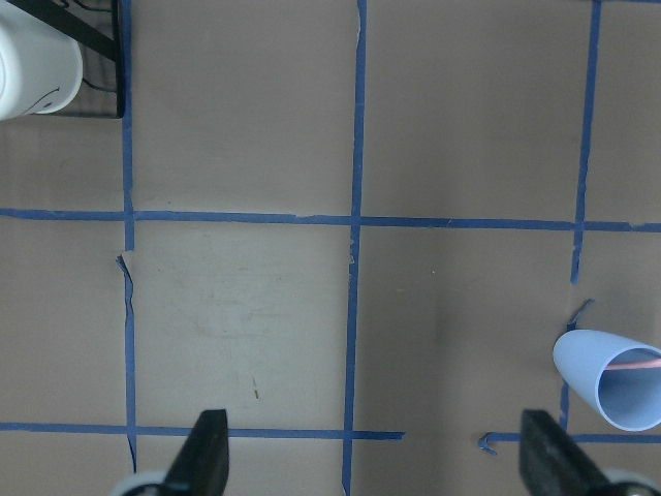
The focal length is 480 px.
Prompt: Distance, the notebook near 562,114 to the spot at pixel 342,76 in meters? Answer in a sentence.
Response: I don't see the notebook anywhere in the frame.

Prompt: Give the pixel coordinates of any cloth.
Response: I can't tell, because I don't see any cloth.

Prompt: What's the camera depth reading for the cup near 611,379 in meters? Tell me briefly.
Response: Roughly 0.499 meters.

